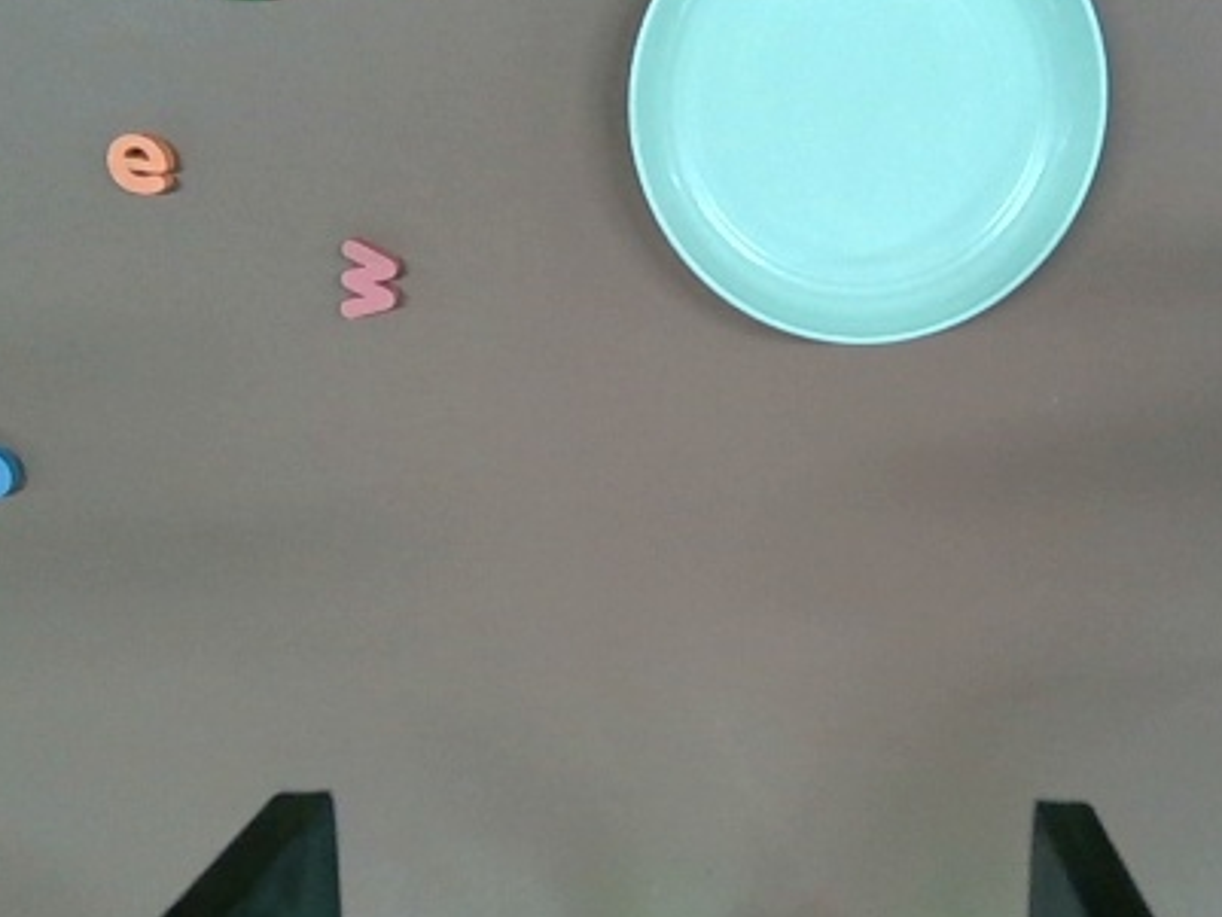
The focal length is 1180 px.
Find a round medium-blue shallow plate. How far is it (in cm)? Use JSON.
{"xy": [870, 80], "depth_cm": 50.0}
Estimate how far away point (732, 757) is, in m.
0.62
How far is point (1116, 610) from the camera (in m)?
0.59
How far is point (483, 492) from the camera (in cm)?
56.4
